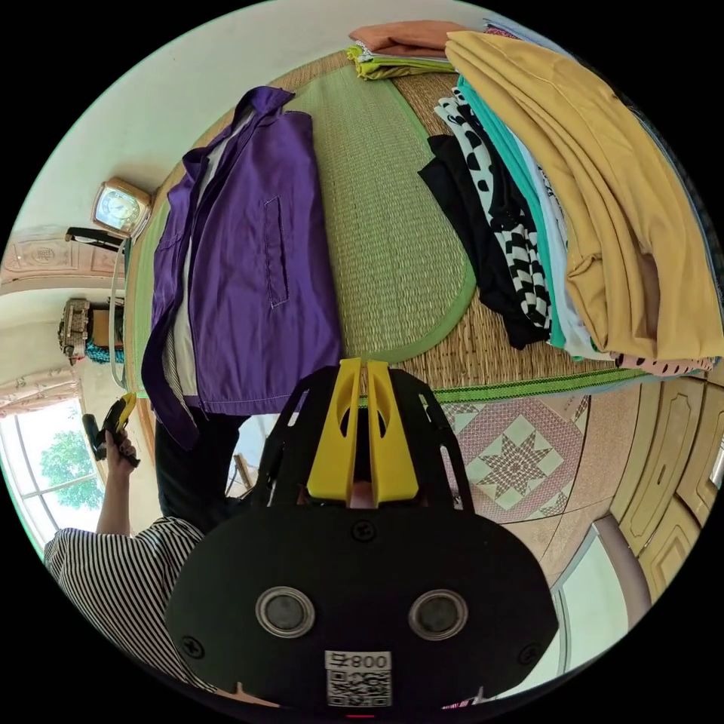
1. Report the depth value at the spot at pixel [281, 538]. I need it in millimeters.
The camera sees the spot at pixel [281, 538] at a depth of 41 millimeters.
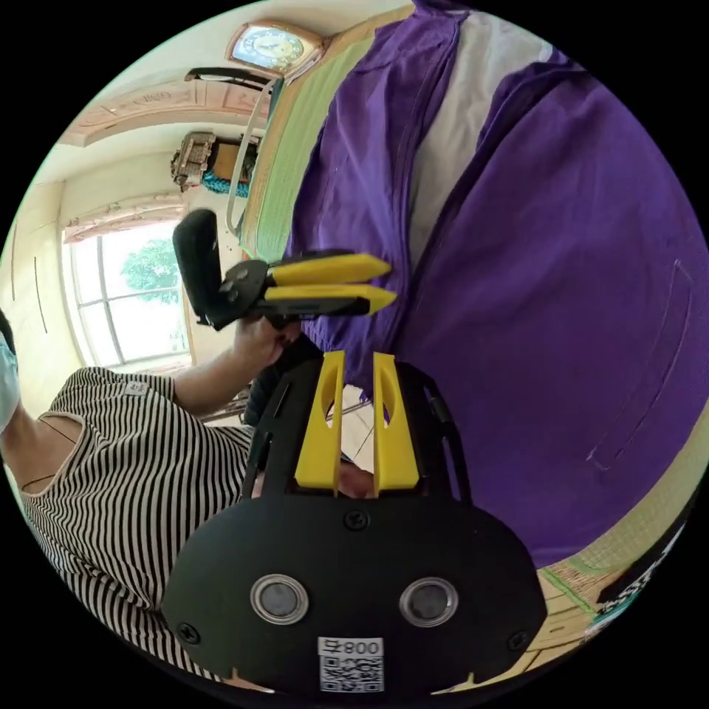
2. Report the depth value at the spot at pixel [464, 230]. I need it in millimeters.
The camera sees the spot at pixel [464, 230] at a depth of 130 millimeters.
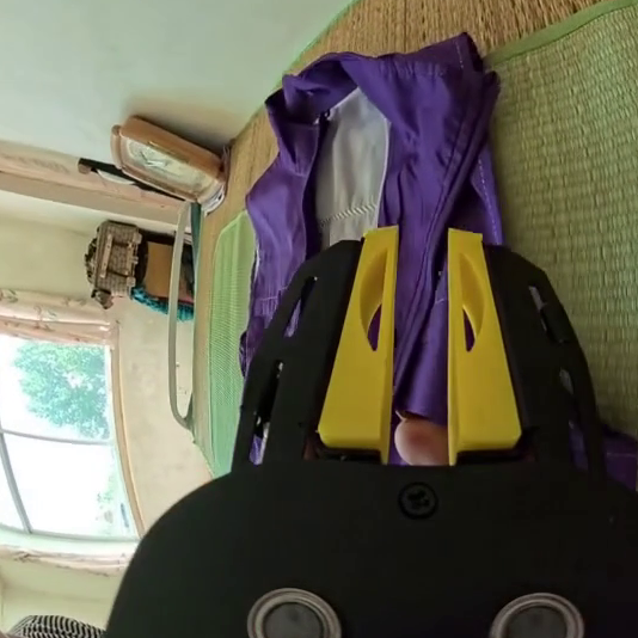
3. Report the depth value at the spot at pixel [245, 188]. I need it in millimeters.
The camera sees the spot at pixel [245, 188] at a depth of 672 millimeters.
